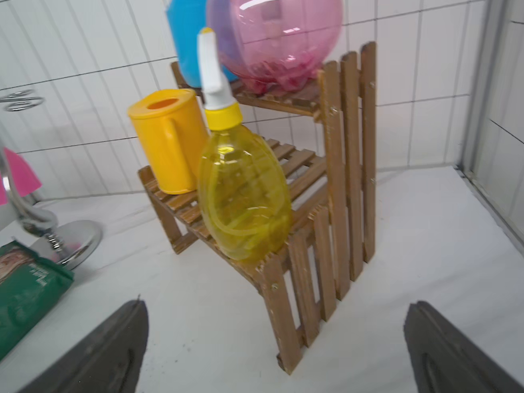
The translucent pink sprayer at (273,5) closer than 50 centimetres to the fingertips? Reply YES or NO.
YES.
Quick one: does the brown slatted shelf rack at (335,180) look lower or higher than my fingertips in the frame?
Higher.
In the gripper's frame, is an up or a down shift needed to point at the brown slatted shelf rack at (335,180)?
Down.
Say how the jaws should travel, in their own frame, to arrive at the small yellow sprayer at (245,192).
Left 3.0 centimetres, then down 4.2 centimetres, then forward 14.2 centimetres.
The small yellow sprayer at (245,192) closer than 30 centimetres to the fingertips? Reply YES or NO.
YES.
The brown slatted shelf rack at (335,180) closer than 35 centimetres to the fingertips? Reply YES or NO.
YES.
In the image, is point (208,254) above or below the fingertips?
Above.
